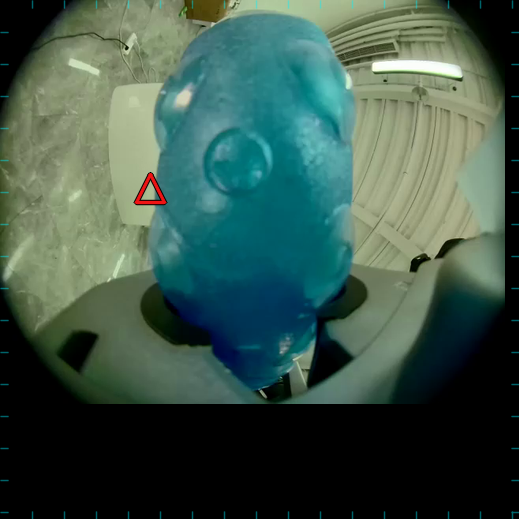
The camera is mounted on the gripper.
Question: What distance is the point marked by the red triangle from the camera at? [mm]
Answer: Somewhere near 909 mm.

